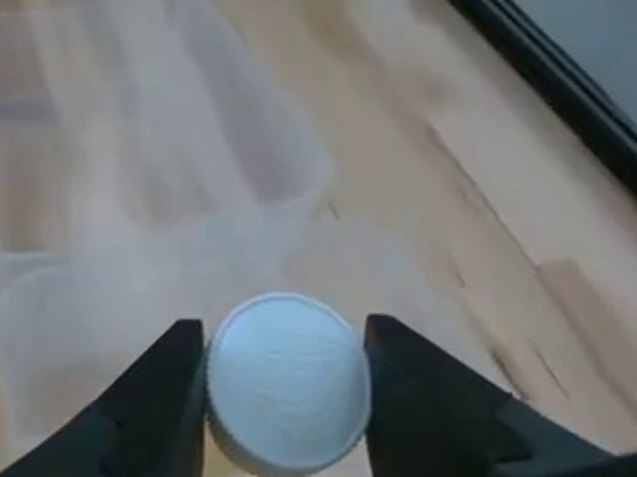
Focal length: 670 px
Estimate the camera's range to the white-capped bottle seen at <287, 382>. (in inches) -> 3.9 in
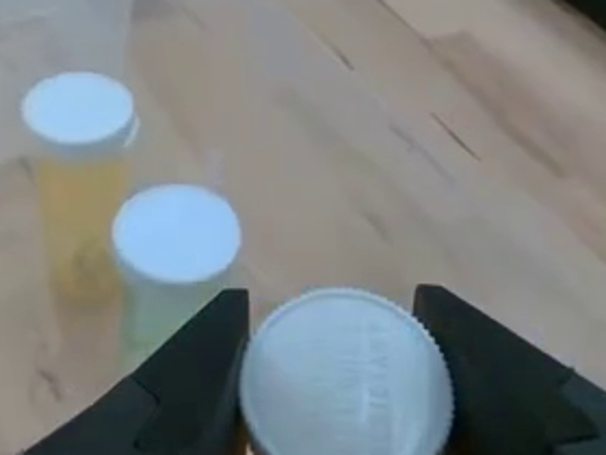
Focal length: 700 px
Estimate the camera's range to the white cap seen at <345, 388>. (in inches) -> 3.4 in
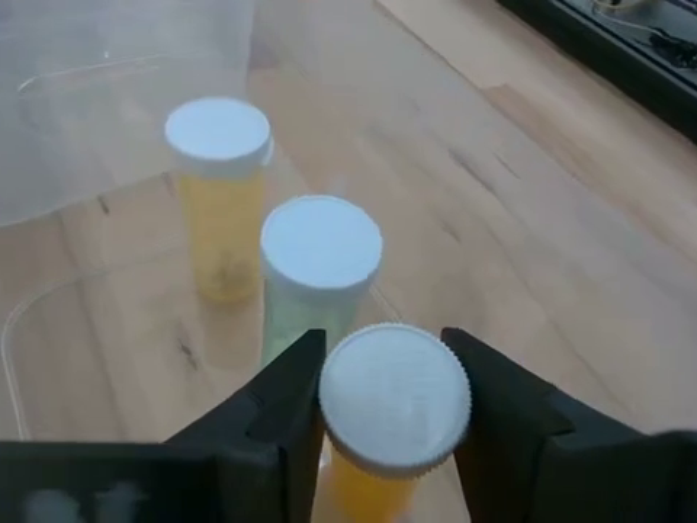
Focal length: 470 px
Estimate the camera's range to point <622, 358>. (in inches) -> 7.4 in
